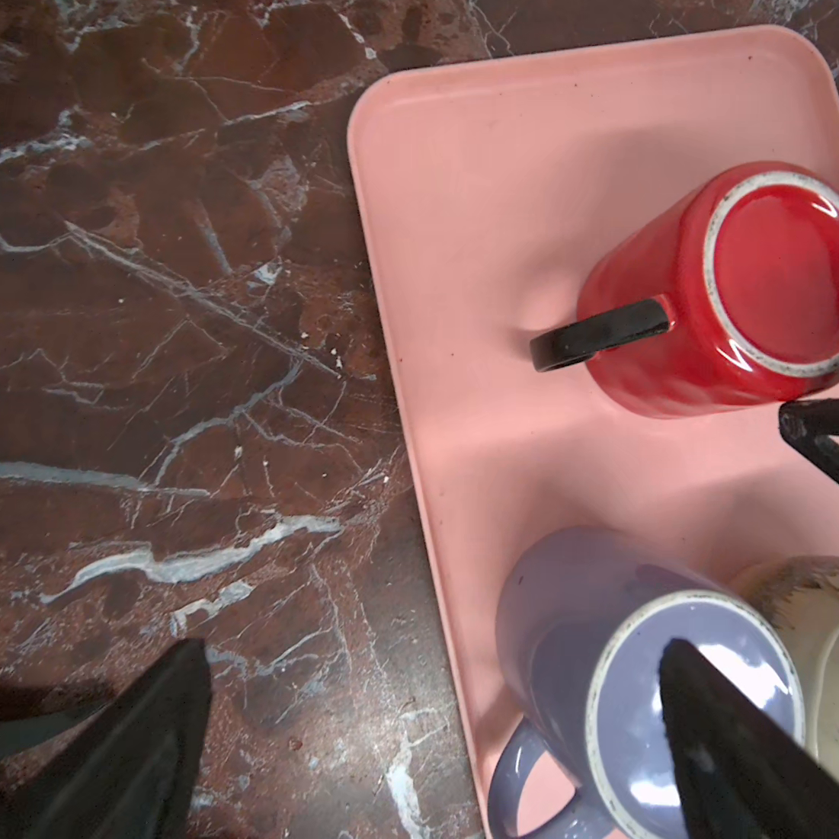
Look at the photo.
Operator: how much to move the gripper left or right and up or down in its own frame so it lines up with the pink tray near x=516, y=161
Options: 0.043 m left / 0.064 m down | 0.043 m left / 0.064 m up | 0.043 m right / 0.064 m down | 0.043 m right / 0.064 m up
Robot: 0.043 m right / 0.064 m up
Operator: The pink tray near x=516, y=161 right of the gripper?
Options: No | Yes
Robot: Yes
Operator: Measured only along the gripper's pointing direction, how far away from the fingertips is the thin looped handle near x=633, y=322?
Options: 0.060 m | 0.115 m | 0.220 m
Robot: 0.115 m
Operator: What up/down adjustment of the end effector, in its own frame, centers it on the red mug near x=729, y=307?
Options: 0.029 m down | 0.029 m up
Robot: 0.029 m up
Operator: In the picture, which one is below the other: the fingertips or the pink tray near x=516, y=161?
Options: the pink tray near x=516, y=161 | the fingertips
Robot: the fingertips
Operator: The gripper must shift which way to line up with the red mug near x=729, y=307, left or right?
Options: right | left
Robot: right
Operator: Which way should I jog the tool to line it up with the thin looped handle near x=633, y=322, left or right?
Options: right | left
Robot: right
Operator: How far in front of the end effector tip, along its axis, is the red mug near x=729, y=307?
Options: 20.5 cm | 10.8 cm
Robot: 10.8 cm
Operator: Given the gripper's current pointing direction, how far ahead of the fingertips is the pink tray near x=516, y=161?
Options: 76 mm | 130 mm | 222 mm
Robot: 222 mm
